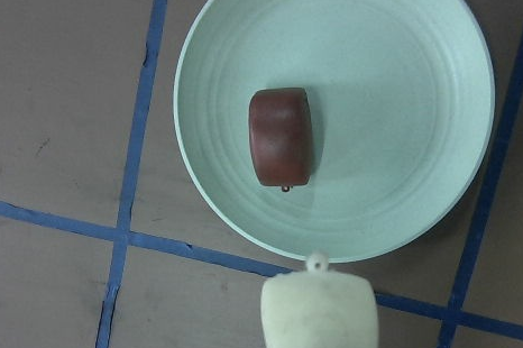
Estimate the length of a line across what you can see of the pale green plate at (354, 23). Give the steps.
Actual size ≈ 19.6 cm
Edges: (174, 101), (493, 101)
Apparent size = 493 - 174 = 319 px
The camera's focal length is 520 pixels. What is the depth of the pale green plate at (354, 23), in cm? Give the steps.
Distance = focal length * actual size / apparent size = 520 * 19.6 / 319 = 31.9 cm
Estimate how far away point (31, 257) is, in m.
0.390
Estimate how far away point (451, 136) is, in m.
0.329
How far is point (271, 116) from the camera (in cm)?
31.4
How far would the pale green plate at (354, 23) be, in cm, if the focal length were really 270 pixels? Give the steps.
Distance = focal length * actual size / apparent size = 270 * 19.6 / 319 = 16.6 cm
